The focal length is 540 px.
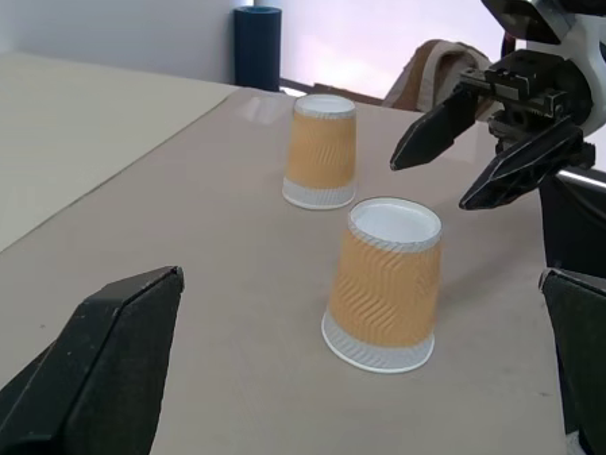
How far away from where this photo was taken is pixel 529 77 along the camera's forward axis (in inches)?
12.39

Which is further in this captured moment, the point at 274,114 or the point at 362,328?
the point at 274,114

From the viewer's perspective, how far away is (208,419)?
275 millimetres

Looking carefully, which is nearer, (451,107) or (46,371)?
(46,371)

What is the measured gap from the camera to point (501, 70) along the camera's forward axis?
33.4cm

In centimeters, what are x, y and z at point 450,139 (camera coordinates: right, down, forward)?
(10.2, -6.1, 37.3)

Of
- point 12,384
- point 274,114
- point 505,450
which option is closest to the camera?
point 12,384

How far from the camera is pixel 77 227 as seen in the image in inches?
16.95

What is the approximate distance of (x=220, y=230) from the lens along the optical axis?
43.7 centimetres

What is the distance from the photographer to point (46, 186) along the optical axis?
0.485m

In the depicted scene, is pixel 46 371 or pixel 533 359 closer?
pixel 46 371

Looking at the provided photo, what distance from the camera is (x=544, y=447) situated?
271 millimetres

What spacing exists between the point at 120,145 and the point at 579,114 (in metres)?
0.436

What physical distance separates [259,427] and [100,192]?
0.294 metres

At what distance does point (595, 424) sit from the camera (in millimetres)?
84

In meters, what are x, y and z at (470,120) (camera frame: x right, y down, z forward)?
(0.117, -0.074, 0.374)

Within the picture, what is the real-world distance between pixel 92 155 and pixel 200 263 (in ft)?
0.733

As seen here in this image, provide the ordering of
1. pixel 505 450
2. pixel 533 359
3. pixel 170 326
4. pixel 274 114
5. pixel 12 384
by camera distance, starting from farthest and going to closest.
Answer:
pixel 274 114 → pixel 533 359 → pixel 505 450 → pixel 170 326 → pixel 12 384

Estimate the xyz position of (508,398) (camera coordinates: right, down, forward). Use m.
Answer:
(0.117, 0.098, 0.298)

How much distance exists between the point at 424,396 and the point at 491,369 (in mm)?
51

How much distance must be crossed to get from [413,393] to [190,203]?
26.3 centimetres

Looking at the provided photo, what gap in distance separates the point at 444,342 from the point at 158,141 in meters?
0.388

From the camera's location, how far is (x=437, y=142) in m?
0.368
